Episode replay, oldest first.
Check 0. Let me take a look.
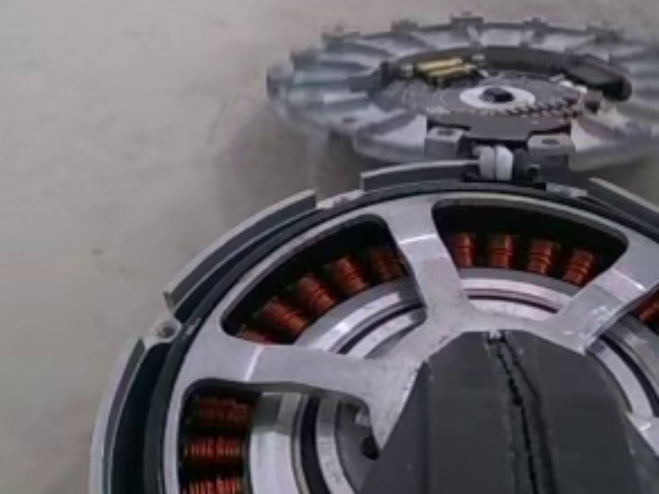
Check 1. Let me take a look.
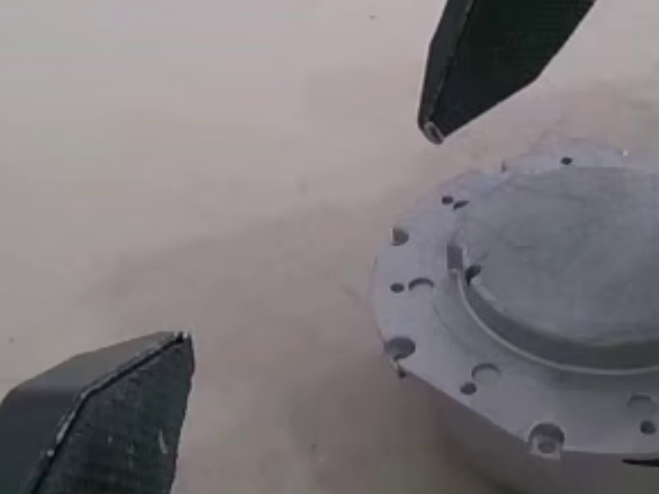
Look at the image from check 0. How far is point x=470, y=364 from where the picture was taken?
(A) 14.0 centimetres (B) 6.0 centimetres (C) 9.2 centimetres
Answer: C
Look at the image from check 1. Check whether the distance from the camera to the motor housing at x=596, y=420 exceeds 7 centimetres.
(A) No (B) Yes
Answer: B
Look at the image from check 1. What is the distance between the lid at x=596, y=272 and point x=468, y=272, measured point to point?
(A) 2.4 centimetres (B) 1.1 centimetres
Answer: A
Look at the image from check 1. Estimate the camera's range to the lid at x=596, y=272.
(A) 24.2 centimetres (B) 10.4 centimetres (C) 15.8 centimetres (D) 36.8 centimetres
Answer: C
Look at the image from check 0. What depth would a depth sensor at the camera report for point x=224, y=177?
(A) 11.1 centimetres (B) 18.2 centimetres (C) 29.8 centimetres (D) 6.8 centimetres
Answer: B
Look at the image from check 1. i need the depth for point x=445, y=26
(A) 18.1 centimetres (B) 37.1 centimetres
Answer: A
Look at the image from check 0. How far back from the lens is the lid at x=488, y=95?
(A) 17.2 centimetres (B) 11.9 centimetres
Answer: A
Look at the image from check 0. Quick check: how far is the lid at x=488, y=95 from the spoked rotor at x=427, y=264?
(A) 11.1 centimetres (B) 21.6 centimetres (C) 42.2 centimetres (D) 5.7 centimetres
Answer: D
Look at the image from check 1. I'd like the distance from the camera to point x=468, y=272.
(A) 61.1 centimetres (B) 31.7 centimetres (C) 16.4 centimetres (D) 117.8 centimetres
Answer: C
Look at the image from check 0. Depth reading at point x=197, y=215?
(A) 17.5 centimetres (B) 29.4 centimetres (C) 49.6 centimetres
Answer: A
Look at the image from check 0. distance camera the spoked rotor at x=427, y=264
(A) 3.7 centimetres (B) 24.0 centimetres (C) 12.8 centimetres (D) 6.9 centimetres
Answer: C
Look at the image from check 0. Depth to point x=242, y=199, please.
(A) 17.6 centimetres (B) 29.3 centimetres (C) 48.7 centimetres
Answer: A
